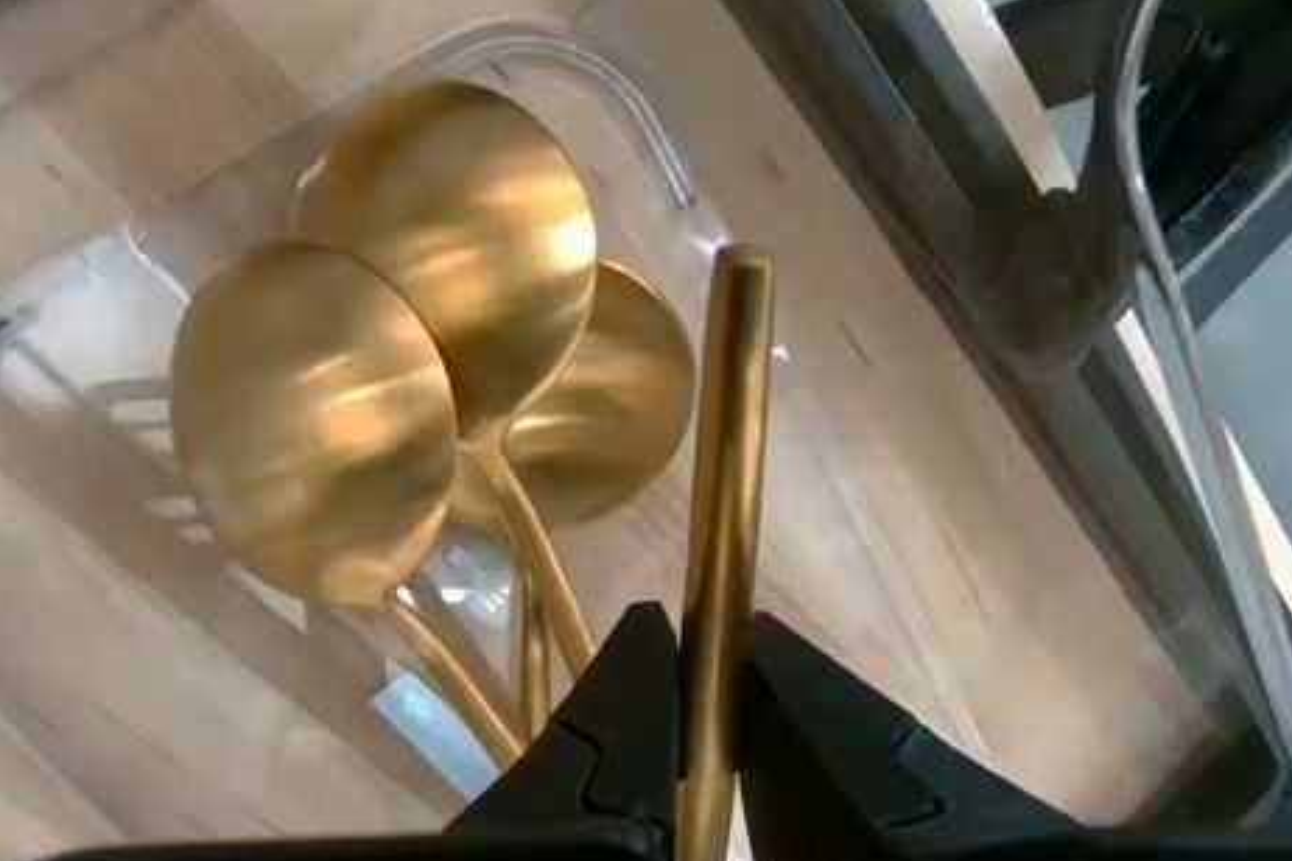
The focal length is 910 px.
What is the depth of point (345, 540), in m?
0.128
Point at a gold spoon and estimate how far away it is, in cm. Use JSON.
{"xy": [314, 395], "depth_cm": 12.3}
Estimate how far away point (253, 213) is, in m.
0.142
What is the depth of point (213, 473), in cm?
12.6
